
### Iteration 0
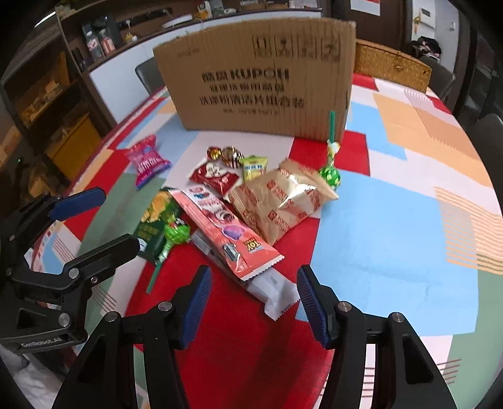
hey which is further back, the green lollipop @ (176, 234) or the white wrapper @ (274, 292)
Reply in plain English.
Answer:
My answer is the green lollipop.
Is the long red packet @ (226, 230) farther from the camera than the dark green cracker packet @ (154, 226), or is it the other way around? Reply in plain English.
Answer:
It's the dark green cracker packet.
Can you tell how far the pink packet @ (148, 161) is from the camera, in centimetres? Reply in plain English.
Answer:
Maybe 22.2 cm.

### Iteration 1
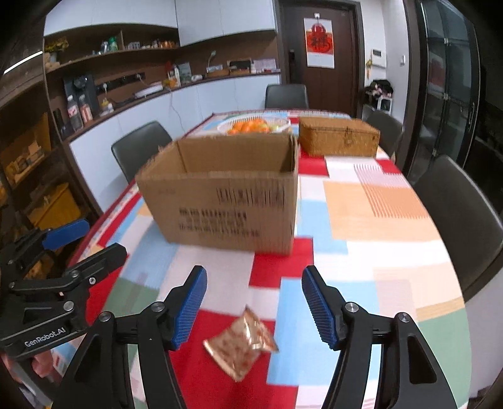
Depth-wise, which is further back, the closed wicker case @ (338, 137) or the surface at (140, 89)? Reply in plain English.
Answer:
The surface at (140, 89) is further away.
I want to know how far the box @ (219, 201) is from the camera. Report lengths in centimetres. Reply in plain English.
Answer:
24.1 cm, roughly.
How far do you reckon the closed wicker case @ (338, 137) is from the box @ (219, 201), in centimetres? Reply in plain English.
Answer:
Looks like 44.5 cm.
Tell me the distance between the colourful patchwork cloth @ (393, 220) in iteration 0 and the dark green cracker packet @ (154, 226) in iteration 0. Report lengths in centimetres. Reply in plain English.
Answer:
I'd say 23.7 cm.
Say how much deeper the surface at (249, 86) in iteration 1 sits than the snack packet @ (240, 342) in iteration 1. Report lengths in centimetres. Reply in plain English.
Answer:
147.1 cm farther.
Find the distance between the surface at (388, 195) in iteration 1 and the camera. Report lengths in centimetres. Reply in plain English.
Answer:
Looks like 39.0 cm.
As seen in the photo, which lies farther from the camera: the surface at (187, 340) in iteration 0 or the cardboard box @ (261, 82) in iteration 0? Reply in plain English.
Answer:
That's the cardboard box @ (261, 82) in iteration 0.
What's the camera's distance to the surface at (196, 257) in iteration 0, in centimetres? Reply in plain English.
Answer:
It's 16.8 cm away.
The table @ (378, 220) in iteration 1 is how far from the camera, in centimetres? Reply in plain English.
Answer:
About 33.9 cm.
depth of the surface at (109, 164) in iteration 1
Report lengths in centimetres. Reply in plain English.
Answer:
88.5 cm or so.
